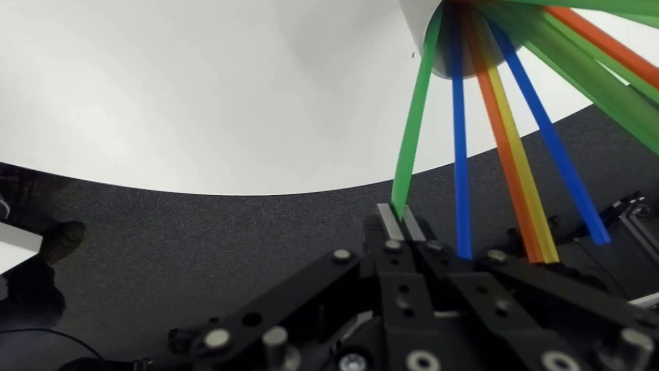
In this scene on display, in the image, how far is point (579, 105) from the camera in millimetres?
517

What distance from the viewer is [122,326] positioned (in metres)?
2.609

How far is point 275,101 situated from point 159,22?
0.130m

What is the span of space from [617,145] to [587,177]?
0.320 meters

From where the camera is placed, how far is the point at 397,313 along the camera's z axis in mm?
86

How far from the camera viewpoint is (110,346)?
2853 millimetres

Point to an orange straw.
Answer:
[499,133]

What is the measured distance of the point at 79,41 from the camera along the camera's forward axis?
28.7 centimetres

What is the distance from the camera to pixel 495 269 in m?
0.115

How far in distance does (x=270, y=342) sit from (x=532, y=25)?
0.261 m

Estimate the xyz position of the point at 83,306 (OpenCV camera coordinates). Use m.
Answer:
(-1.539, 0.754, 2.225)

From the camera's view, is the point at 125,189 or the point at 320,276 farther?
the point at 125,189

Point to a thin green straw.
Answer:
(412, 127)

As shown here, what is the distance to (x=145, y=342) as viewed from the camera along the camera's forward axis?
2970mm

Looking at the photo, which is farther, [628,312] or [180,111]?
[180,111]

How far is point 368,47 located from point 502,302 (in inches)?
12.36

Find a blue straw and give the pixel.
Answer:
(460, 143)

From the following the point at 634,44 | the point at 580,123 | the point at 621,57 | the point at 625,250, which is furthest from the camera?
the point at 625,250

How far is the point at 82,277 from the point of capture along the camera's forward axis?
1.966 m

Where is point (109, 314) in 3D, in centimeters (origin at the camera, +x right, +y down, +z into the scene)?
(-148.5, 87.0, 240.1)
